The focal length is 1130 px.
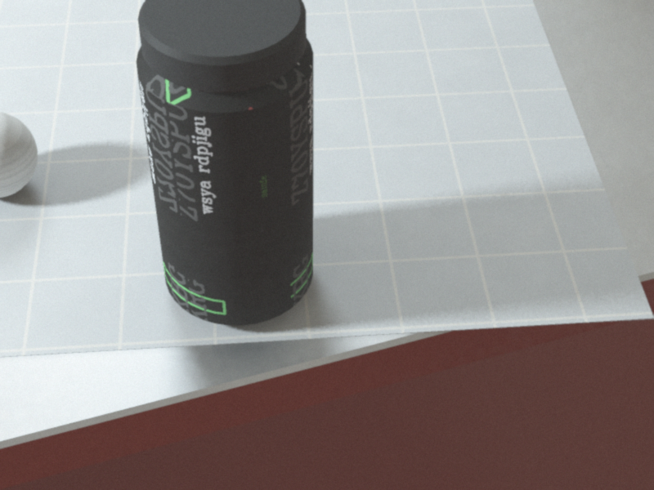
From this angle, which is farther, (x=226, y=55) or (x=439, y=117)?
(x=439, y=117)

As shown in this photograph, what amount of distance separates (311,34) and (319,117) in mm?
72

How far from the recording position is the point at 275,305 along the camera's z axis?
466 millimetres

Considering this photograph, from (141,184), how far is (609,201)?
0.221 meters

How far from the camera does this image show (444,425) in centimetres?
127.7

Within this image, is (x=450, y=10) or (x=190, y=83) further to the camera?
(x=450, y=10)

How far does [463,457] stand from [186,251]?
2.824ft

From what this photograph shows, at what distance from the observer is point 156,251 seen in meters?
0.506

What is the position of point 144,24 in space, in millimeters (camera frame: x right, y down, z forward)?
(-63, -76, 391)

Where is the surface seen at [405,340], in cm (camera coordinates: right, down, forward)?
(3.3, 4.0, 47.3)

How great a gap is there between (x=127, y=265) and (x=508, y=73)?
0.763 ft

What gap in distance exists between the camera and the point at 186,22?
1.283 feet

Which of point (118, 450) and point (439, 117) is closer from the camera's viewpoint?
point (118, 450)

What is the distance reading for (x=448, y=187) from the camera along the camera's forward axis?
53.7 cm

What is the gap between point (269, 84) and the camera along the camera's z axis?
0.392 m

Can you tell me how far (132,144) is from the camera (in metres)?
0.558

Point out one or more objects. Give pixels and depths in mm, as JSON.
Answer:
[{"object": "jar", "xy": [230, 153], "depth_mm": 401}]

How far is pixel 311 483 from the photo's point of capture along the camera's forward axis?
1222mm
